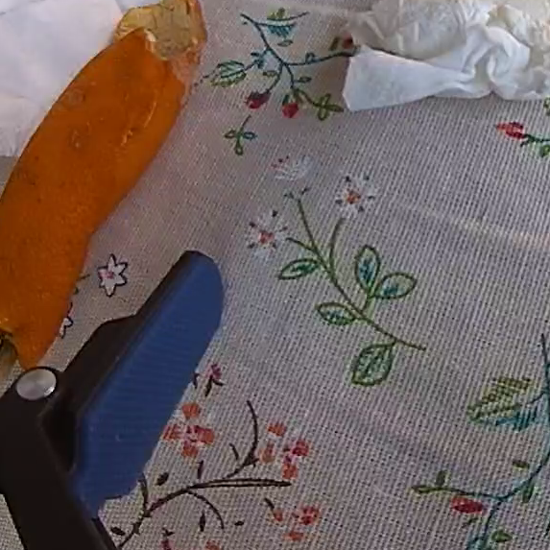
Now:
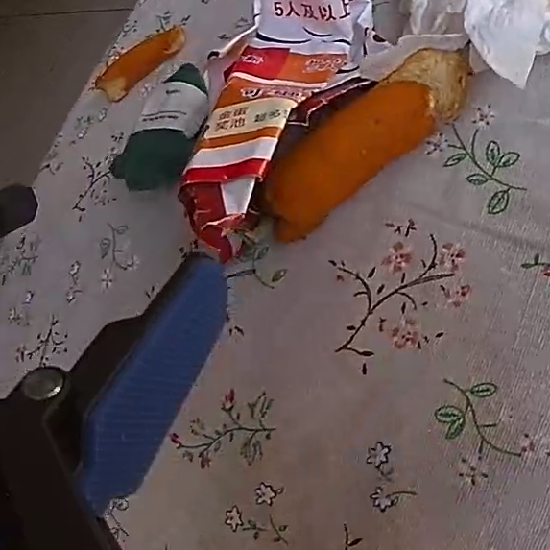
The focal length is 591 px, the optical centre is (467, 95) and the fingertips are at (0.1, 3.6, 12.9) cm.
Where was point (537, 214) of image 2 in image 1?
[443, 399]
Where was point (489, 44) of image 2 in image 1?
[389, 71]
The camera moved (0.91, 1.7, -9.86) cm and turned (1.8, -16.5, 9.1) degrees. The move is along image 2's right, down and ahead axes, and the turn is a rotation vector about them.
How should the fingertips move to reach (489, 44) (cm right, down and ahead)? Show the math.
In image 1: (389, 71)
Lens distortion: small
With the camera's turn undone = (389, 71) rotated by (-1.8, 16.5, -9.1) degrees = (558, 89)
Parallax in x = 558 - 489 = 69 px
Pixels from centre = 558 - 467 = 91 px
Depth = (focal length * move right - pixels from centre * move ahead) / parallax = (591 * 0.91 - 91 * (-9.86)) / 69 = (537.81 - (-897.26)) / 69 = 1435.07 / 69 = 20.8 cm
Right of the camera = (x - centre x) * depth / focal length = (489 - 467) * 20.8 / 591 = 0.8 cm
Down from the camera = (y - centre y) * depth / focal length = (44 - 95) * 20.8 / 591 = -1.8 cm
From the fingertips = (right, down, depth) - fingertips = (0.8, -1.8, 20.8) - (0.1, 3.6, 12.9) = (0.7, -5.4, 7.9) cm
Is that point where the fingertips would close? no
